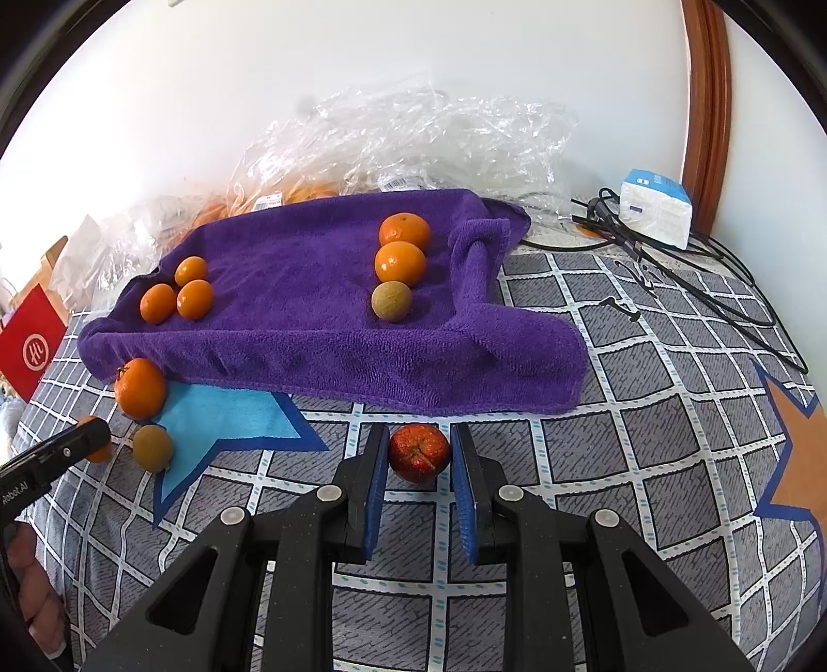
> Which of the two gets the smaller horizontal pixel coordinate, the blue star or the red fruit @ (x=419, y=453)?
the blue star
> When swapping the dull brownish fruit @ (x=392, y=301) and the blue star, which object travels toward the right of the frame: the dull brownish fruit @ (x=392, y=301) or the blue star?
the blue star
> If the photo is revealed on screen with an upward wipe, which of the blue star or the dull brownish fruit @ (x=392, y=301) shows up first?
the blue star
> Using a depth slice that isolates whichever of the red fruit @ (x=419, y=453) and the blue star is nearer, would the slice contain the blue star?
no
